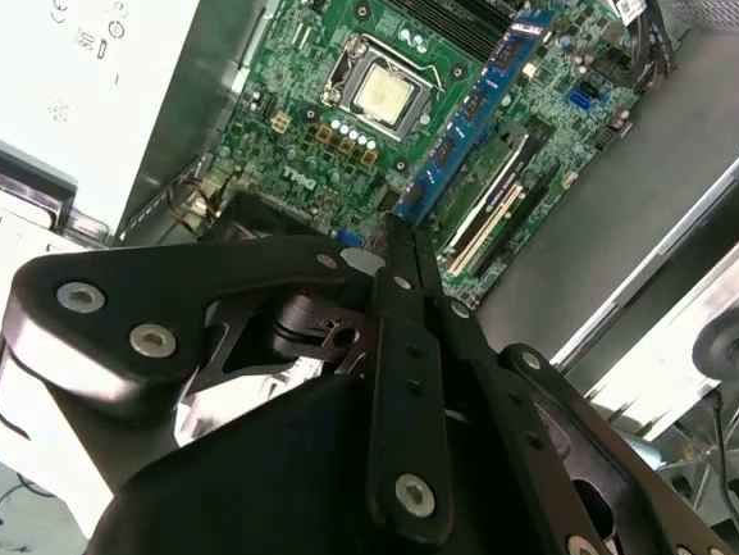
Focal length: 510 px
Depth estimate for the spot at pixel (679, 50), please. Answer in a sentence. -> From where the picture was taken, the spot at pixel (679, 50) is about 34.0 centimetres away.
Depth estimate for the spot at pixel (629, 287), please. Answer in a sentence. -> From where the picture was taken, the spot at pixel (629, 287) is about 25.3 centimetres away.
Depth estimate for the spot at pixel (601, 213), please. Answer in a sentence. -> From where the picture was taken, the spot at pixel (601, 213) is about 32.6 centimetres away.
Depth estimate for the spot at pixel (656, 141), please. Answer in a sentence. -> From where the picture was taken, the spot at pixel (656, 141) is about 31.0 centimetres away.
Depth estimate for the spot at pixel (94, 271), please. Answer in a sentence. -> From where the picture was taken, the spot at pixel (94, 271) is about 8.1 centimetres away.
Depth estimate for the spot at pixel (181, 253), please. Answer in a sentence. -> From where the picture was taken, the spot at pixel (181, 253) is about 9.6 centimetres away.
